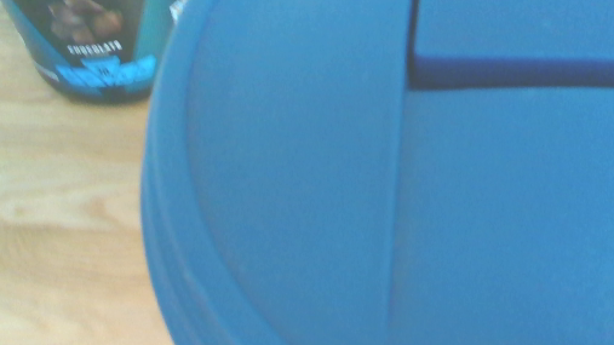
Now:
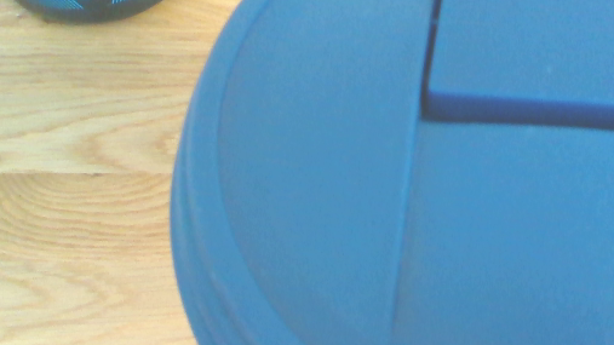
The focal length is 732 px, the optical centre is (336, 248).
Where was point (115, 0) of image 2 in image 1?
[129, 90]
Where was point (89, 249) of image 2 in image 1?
[86, 293]
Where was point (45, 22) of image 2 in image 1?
[71, 103]
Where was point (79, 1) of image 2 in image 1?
[99, 89]
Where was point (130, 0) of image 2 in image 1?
[141, 91]
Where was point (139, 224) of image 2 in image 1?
[130, 274]
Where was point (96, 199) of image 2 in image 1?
[97, 251]
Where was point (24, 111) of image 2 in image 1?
[46, 176]
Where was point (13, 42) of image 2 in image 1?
[44, 118]
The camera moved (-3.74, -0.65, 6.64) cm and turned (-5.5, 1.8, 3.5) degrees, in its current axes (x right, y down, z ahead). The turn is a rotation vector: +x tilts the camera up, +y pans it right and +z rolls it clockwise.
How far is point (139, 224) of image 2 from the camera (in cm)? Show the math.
Match in image 1: (130, 274)
Lens distortion: small
Without the rotation = (130, 274) rotated by (5.5, -1.8, -3.5) degrees = (105, 217)
Parallax in x = 105 - 139 = -34 px
Pixels from centre = 105 - 336 = -231 px
Depth = (focal length · move right - pixels from centre · move ahead) / parallax = (732 · (-3.74) - (-231) · 6.64) / (-34) = (-2737.68 - (-1533.84)) / (-34) = -1203.84 / (-34) = 35.4 cm
